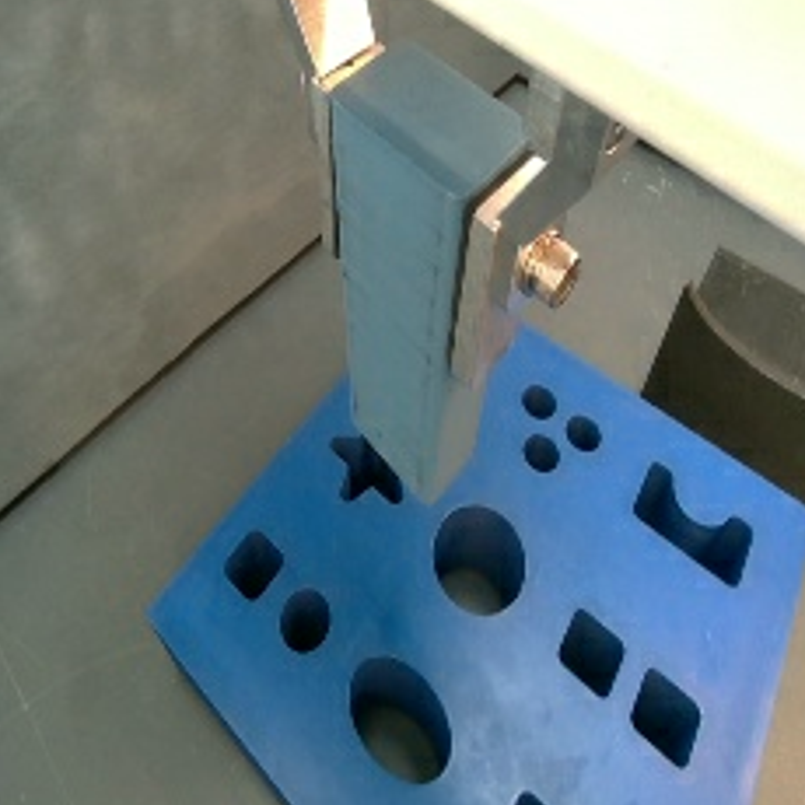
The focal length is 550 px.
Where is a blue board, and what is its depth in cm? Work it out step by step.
Position in the image: (642, 579)
Opposite edges: (169, 586), (799, 586)
Span in the image = 799 - 169 = 630 px
True span ~ 28.8 cm
Depth = focal length * true span / span in the image = 550 * 28.8 / 630 = 25.1 cm
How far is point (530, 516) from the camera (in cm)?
26.7
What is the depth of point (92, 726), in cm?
26.6
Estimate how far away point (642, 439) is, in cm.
29.0
